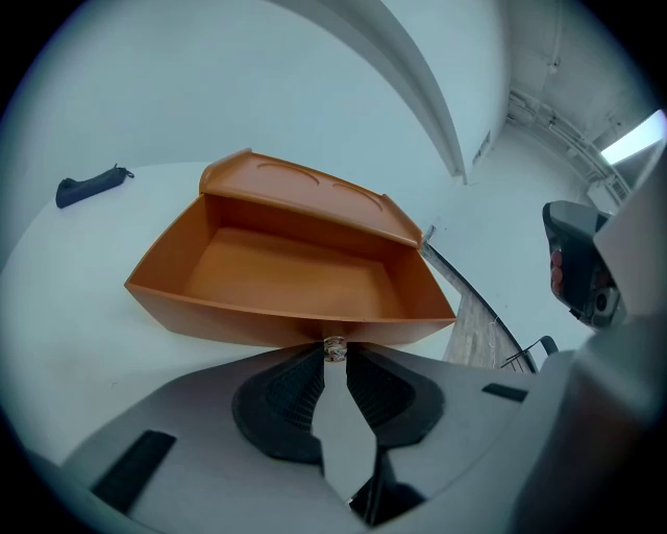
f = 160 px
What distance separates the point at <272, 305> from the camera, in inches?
around 5.2 in
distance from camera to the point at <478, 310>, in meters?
around 2.025 m
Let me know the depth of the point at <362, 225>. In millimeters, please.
around 156 mm
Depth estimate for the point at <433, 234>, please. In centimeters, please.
around 270.2 cm
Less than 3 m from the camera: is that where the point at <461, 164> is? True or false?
true
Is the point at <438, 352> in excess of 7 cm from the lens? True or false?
true
